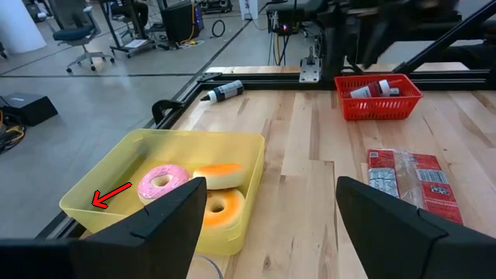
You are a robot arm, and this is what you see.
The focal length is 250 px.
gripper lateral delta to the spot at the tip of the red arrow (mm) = left: 250
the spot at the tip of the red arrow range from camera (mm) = 380
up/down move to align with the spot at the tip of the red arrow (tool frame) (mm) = down: 163
